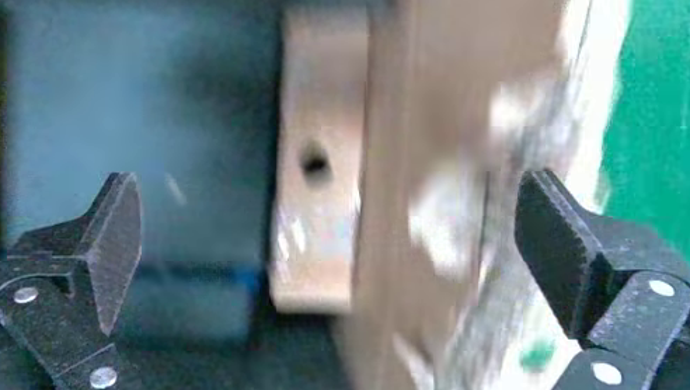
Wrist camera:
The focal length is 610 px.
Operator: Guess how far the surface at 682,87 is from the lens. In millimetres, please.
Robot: approx. 365mm
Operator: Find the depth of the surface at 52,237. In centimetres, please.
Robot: approx. 11.3cm
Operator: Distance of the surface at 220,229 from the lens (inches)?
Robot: approx. 15.3in
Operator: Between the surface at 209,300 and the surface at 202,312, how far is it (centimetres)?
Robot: approx. 0.8cm
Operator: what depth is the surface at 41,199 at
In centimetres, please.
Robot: approx. 37.2cm
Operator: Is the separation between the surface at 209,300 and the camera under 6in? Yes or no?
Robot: no
